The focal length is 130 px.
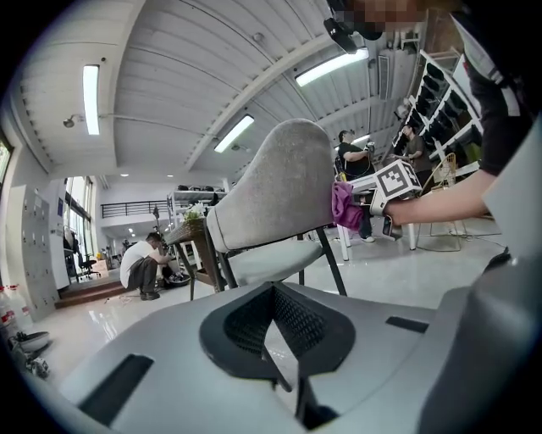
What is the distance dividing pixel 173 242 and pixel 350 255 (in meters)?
1.747

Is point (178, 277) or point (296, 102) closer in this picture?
point (178, 277)

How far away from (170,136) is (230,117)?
1.431 metres

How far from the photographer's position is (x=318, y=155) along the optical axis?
29.0cm

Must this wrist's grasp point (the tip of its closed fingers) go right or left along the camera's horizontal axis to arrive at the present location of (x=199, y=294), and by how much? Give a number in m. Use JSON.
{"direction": "left", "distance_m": 0.862}

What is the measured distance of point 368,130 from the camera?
335.5 centimetres

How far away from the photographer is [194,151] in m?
2.859

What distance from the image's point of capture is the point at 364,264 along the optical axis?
41.79 inches

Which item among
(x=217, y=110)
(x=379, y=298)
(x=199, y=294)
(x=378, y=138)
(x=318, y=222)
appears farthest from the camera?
(x=378, y=138)

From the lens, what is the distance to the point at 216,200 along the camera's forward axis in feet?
11.390

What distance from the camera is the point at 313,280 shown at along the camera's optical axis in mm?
1124

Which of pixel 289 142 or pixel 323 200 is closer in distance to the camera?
pixel 289 142

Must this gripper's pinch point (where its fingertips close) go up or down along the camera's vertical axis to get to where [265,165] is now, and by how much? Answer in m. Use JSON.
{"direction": "up", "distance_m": 0.166}

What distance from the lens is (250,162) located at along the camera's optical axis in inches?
173.30

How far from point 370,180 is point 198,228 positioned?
1.464 meters

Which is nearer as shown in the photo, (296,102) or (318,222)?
(318,222)

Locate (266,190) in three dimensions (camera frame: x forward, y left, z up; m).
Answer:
(0.262, 0.011, 0.059)

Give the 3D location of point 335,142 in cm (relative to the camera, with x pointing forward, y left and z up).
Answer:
(413.4, -241.3, 286.4)

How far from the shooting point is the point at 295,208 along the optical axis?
0.273m

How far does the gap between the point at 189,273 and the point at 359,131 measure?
5768 millimetres

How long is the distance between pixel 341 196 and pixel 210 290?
5.548ft

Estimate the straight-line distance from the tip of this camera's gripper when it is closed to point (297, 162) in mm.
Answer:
244

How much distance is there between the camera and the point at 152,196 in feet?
19.767

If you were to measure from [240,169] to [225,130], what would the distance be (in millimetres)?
2186

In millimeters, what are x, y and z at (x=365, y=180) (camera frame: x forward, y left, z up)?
(1076, -925, 382)

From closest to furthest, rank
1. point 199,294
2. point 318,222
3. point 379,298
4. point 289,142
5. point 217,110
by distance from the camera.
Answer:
point 289,142, point 318,222, point 379,298, point 199,294, point 217,110

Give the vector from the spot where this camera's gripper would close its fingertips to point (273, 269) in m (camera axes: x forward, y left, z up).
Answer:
(0.272, 0.004, -0.106)
